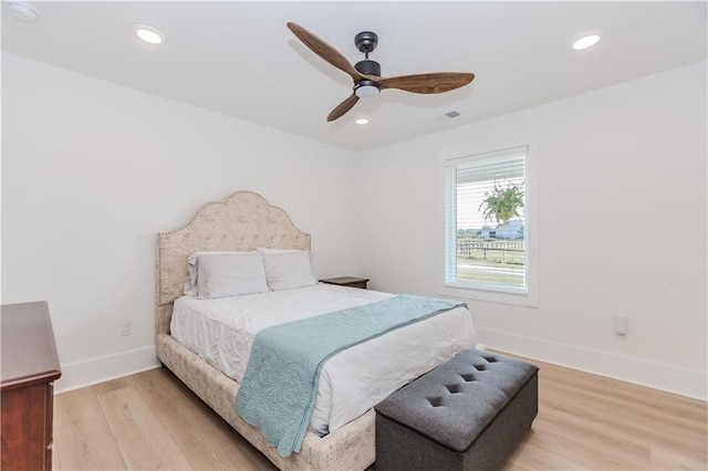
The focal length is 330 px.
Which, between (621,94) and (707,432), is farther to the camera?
(621,94)

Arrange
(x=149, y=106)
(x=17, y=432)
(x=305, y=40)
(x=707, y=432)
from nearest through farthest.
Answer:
(x=17, y=432)
(x=305, y=40)
(x=707, y=432)
(x=149, y=106)

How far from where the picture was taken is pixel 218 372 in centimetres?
218

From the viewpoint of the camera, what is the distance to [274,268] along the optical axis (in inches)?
132

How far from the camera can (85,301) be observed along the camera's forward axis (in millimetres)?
2701

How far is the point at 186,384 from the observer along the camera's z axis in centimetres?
250

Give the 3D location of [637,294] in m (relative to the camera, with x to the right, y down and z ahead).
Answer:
(2.35, 0.49, 2.76)

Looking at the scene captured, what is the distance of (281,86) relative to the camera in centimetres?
285

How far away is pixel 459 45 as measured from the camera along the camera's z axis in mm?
2256

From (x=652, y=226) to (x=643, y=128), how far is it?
2.64ft

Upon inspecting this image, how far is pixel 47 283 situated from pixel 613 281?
458 centimetres

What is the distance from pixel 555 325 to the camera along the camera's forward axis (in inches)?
125

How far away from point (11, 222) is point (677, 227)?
497 cm

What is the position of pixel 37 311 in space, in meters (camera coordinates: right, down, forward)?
(-1.65, 0.39, 1.73)

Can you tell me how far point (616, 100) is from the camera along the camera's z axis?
2.85 meters

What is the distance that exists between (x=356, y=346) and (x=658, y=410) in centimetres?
226

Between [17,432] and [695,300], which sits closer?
[17,432]

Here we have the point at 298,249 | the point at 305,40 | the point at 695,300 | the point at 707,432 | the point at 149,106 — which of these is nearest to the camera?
the point at 305,40

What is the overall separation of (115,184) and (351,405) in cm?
269

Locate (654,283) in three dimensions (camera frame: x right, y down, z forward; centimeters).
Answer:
(242, 39, 269)

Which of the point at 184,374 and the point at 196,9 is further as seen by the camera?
the point at 184,374

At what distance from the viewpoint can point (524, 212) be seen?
3426mm

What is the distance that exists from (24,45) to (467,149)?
12.7 feet
